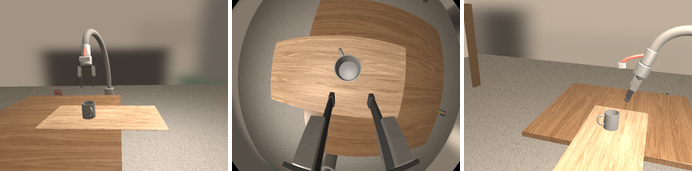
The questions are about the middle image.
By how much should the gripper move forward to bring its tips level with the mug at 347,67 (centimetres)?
16.9
